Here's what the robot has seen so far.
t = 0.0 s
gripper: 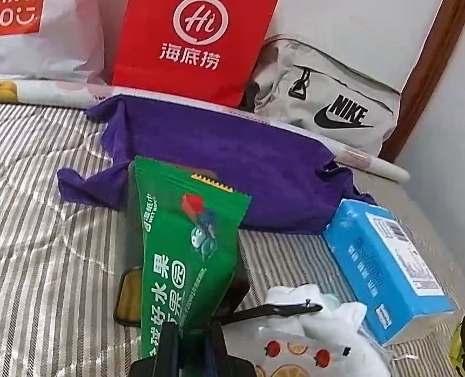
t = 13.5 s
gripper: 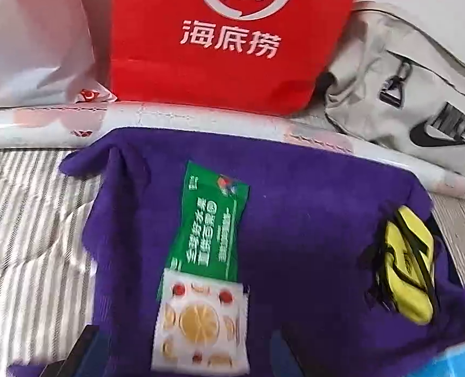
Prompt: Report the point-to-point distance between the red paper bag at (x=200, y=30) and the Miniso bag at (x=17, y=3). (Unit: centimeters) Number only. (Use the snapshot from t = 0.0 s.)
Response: 27.8

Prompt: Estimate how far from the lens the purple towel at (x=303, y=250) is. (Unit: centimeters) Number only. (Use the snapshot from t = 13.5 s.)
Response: 27.2

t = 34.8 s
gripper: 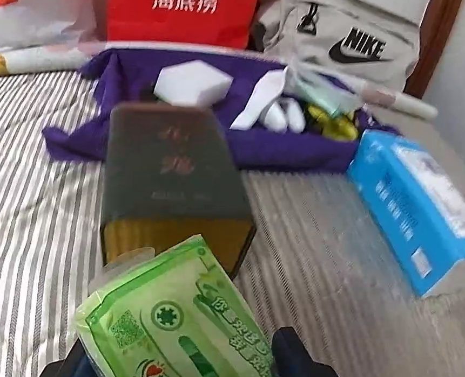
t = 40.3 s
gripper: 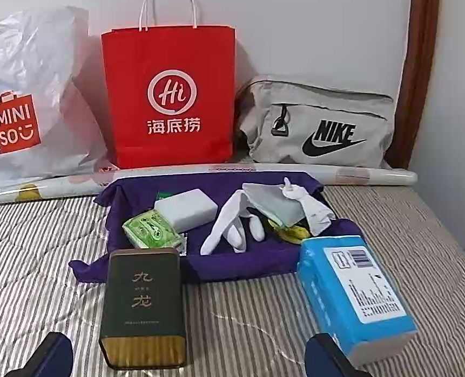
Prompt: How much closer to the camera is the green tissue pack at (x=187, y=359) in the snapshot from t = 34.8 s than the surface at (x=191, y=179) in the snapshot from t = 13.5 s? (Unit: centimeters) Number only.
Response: 19.1

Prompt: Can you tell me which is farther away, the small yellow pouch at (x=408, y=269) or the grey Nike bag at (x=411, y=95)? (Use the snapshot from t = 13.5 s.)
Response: grey Nike bag

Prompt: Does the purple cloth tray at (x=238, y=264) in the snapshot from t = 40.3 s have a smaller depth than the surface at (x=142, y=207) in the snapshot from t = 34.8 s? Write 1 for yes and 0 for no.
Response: 0

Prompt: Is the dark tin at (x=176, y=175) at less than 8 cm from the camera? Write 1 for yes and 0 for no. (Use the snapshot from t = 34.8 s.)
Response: 0

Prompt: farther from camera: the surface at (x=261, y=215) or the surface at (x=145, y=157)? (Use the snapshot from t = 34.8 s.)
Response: surface at (x=261, y=215)

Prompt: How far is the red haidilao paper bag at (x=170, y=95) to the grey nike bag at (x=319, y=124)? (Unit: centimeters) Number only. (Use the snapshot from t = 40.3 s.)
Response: 28.4

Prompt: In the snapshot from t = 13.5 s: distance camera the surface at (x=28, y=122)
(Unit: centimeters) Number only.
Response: 24.3

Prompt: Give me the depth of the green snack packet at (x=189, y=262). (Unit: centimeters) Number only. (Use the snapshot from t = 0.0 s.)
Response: 10.1

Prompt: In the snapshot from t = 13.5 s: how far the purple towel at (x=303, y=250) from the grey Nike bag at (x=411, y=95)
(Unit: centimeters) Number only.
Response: 25.2

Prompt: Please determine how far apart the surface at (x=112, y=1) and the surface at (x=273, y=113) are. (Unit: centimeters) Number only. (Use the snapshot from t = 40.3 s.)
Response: 39.0

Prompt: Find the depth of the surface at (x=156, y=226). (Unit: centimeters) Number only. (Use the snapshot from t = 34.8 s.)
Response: 15.6

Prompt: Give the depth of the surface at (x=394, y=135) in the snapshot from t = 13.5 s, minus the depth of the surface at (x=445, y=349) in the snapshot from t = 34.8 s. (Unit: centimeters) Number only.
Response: 17.2

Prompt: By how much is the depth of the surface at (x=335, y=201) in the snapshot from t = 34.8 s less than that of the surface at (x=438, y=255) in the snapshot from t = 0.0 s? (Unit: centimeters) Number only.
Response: 20.5

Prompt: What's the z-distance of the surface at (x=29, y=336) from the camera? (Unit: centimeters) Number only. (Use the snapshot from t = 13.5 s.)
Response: 16.8

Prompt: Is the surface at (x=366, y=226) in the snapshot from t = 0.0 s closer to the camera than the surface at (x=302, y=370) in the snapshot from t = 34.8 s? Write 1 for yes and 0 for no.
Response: 0

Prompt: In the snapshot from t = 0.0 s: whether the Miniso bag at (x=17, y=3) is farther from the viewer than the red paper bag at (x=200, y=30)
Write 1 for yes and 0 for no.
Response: 0

